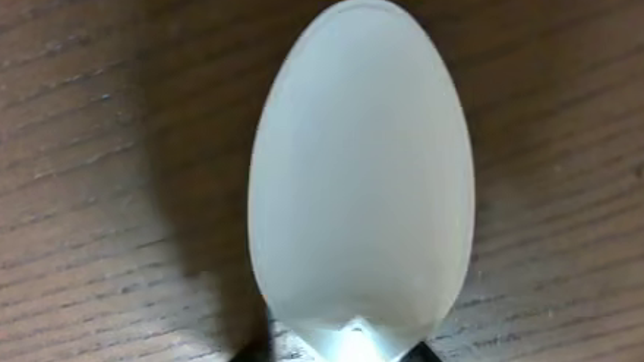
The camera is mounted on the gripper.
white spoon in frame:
True
